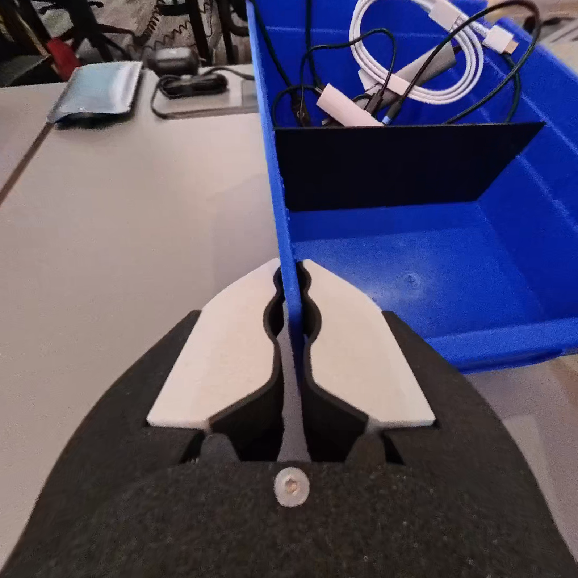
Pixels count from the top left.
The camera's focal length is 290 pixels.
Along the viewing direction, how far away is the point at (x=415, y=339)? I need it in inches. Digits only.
3
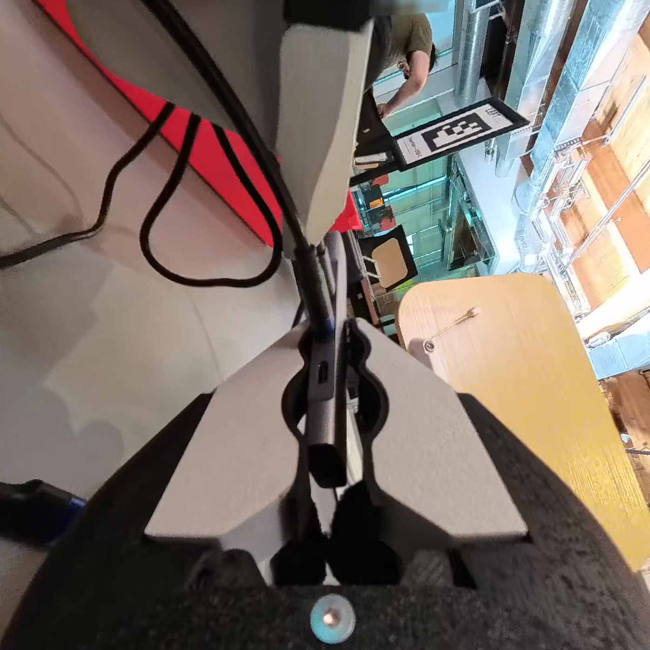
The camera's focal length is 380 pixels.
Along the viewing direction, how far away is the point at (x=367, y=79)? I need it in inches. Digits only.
45
